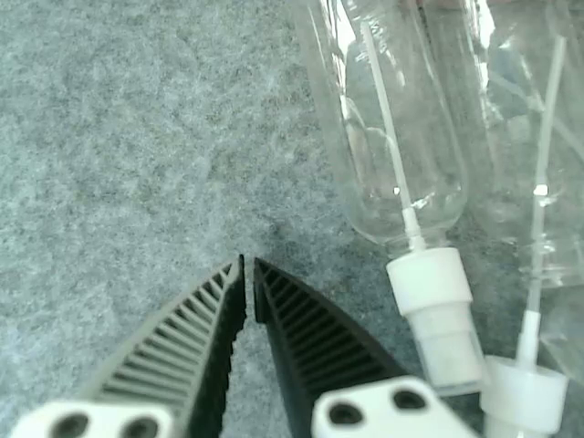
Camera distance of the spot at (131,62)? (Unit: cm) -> 17.9 cm
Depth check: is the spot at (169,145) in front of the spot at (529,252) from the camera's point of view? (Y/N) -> N
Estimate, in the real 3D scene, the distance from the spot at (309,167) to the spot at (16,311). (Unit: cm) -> 13.5 cm
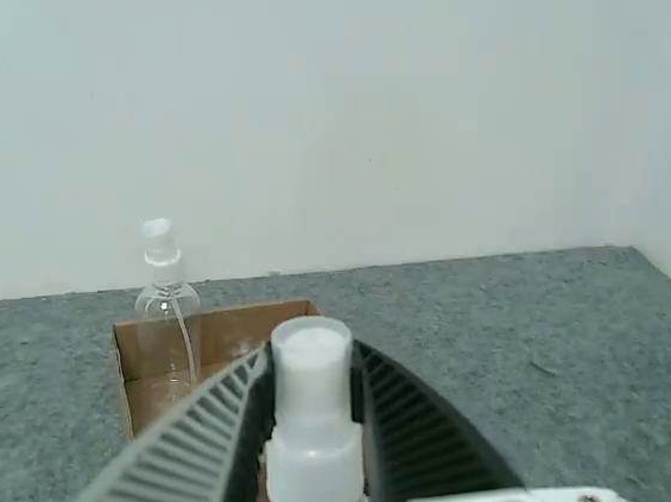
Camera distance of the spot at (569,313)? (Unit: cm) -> 59.7 cm
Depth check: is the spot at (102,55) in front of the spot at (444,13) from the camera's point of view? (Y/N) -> Y
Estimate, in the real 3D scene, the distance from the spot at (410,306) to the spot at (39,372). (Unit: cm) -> 35.0 cm
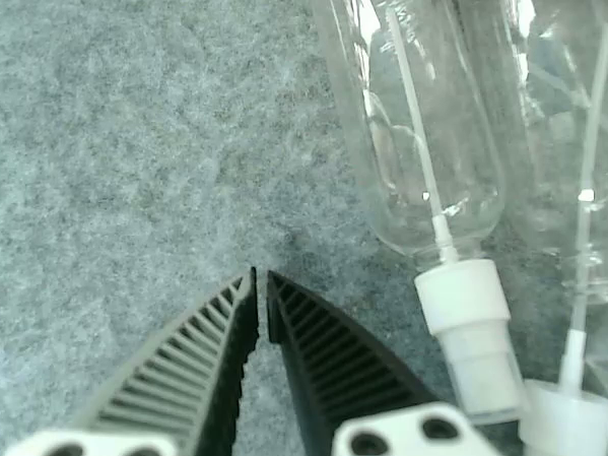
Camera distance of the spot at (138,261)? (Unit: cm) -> 16.7 cm
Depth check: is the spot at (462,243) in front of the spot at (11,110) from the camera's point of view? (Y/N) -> Y
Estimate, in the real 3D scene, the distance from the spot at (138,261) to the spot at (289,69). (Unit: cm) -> 8.9 cm
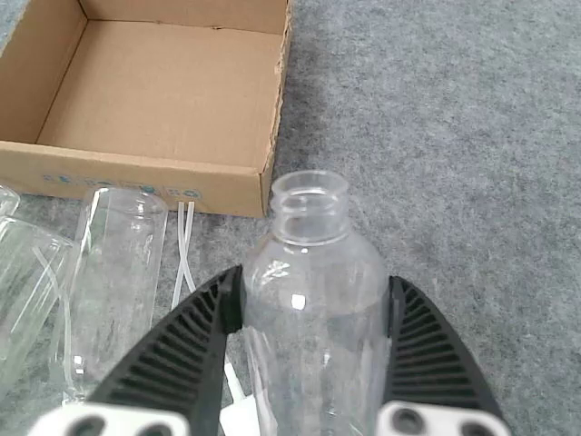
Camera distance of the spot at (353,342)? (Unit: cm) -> 12.0 cm
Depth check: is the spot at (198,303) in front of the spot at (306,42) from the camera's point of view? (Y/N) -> Y
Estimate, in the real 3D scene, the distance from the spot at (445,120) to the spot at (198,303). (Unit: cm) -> 22.7 cm
